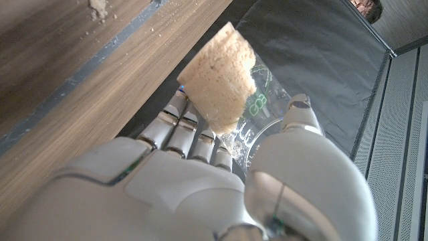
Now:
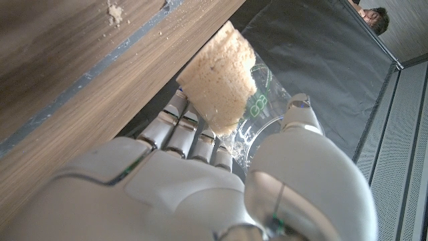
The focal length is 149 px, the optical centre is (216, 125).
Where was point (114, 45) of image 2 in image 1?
[100, 45]
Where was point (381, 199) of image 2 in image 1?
[379, 186]
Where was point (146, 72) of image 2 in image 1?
[139, 74]
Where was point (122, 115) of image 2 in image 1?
[115, 121]
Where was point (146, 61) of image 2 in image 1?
[138, 62]
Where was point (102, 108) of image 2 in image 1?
[92, 116]
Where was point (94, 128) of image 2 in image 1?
[85, 138]
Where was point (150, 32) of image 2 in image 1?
[140, 28]
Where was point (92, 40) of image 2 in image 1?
[73, 39]
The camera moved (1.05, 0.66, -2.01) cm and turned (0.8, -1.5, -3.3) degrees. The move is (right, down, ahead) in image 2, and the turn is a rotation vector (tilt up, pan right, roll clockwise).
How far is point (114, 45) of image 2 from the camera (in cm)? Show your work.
Same point in image 1: (100, 45)
Lens distortion: small, but non-square pixels can throw off triangulation
Depth by eye ≈ 19.7 cm
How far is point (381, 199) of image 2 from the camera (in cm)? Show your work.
Same point in image 1: (379, 186)
Lens distortion: small, but non-square pixels can throw off triangulation
Depth by eye ≈ 125.8 cm
